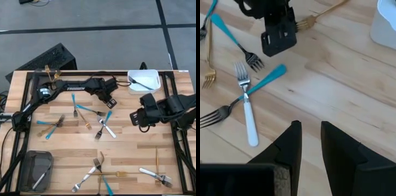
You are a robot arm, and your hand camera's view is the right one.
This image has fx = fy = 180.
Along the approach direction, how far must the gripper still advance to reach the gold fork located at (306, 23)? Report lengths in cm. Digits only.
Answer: 30.9
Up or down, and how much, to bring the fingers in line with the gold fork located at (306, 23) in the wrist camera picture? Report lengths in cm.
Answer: up: 7.4
